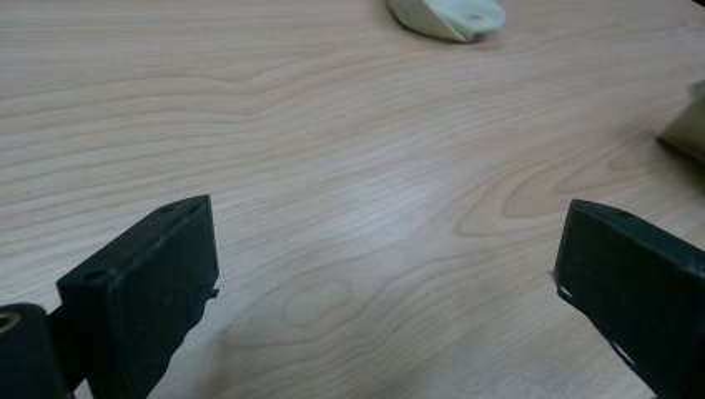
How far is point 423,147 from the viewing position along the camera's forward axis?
0.179m

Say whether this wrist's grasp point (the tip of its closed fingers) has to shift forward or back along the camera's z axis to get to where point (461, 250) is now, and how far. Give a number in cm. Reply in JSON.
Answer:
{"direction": "forward", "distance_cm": 3.2}

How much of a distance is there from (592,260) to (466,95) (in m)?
0.157

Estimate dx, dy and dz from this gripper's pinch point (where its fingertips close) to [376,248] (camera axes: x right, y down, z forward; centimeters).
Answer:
(0.0, 1.1, 2.4)

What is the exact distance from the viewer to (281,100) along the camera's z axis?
0.179 metres

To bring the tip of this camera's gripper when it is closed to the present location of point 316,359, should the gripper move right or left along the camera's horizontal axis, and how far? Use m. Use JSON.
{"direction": "left", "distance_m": 0.021}

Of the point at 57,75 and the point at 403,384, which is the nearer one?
the point at 403,384

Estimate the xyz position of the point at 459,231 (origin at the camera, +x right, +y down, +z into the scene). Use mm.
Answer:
(45, 13, 151)

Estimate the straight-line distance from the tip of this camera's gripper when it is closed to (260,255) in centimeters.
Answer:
4.6

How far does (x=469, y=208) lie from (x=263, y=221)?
89mm

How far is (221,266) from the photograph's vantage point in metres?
0.122

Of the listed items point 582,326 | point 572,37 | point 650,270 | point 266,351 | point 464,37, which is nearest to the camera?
point 650,270

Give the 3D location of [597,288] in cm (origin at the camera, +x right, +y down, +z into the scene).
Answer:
(5.4, 1.9, 7.9)

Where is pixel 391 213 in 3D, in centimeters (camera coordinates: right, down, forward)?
(1.6, 0.6, 15.0)

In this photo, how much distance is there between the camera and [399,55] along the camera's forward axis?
0.229 m

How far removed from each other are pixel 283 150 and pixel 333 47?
95 mm

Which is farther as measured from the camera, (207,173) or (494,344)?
(207,173)

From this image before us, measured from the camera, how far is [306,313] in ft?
0.386

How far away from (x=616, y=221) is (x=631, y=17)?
0.432 meters

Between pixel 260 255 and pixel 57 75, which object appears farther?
pixel 57 75

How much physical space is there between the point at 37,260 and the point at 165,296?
0.075 metres

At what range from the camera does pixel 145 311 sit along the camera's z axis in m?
0.063

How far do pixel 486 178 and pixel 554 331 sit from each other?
2.88 inches

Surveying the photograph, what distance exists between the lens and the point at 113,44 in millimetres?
181

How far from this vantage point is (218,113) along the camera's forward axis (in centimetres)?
16.5

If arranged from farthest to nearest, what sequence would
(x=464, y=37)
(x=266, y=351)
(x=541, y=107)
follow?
(x=464, y=37) > (x=541, y=107) > (x=266, y=351)

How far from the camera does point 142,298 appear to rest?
62 mm
